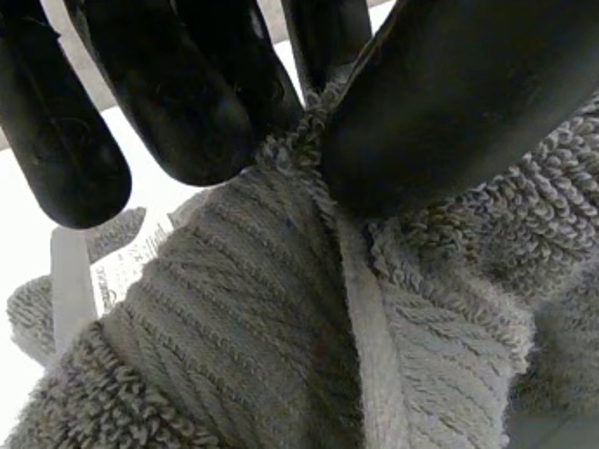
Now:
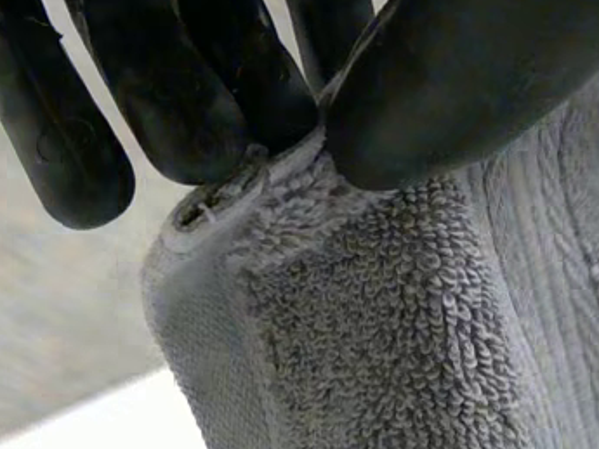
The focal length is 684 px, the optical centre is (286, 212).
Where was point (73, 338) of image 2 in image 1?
out of view
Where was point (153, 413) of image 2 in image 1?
out of view
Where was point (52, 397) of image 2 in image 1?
out of view
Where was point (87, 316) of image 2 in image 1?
out of view
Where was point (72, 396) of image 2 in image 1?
out of view
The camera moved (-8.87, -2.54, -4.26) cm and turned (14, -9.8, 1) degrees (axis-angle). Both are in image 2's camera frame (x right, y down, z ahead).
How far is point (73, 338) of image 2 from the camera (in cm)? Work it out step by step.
Same point in image 1: out of view, so can't triangulate
Depth by eye ≈ 62.8 cm
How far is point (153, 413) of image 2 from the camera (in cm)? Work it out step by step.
Same point in image 1: out of view, so can't triangulate
Depth by eye ≈ 57.0 cm
